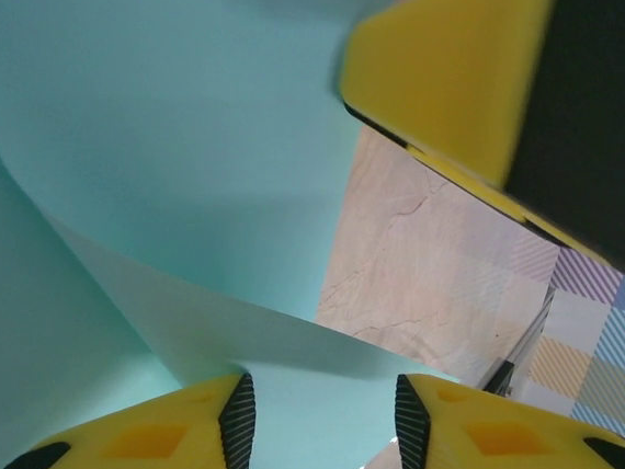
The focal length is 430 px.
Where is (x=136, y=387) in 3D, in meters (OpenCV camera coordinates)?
(-0.041, 0.035, 0.100)

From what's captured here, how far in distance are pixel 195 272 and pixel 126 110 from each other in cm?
4.0

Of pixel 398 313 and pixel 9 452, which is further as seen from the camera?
pixel 398 313

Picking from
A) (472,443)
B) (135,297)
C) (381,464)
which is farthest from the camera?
(381,464)

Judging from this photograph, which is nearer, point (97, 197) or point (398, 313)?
point (97, 197)

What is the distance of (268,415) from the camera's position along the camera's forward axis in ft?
0.380

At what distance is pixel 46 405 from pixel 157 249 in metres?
0.037

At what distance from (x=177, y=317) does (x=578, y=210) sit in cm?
7.5

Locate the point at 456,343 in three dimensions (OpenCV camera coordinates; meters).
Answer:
(0.103, 0.078, 0.305)

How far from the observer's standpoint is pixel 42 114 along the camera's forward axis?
2.70 inches

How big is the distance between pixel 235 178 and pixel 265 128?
0.015 m

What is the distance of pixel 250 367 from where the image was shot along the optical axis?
100 mm

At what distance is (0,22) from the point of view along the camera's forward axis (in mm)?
61

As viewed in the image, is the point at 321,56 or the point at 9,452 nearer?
the point at 9,452

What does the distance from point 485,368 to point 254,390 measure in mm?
371

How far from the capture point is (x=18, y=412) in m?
0.080

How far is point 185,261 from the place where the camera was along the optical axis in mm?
99

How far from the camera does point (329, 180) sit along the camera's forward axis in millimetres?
131

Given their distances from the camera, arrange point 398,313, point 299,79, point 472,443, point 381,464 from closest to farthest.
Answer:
point 472,443 → point 299,79 → point 398,313 → point 381,464

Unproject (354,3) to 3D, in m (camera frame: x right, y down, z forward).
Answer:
(0.012, -0.063, 0.116)

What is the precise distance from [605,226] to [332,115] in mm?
79

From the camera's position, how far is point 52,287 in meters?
0.078

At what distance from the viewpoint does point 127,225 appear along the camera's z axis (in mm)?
86
